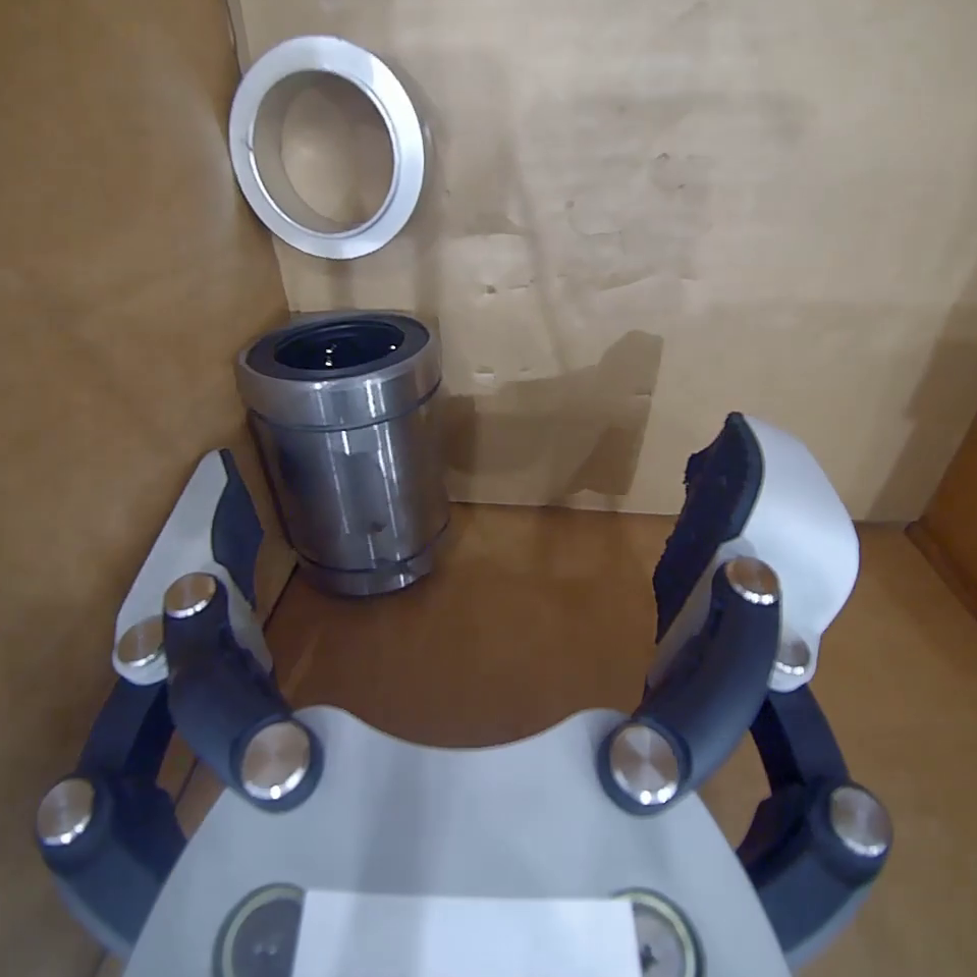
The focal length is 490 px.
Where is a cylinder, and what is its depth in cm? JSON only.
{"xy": [340, 391], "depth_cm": 10.9}
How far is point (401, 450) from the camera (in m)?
0.123
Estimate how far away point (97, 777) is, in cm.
6.6
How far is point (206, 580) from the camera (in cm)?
8.4
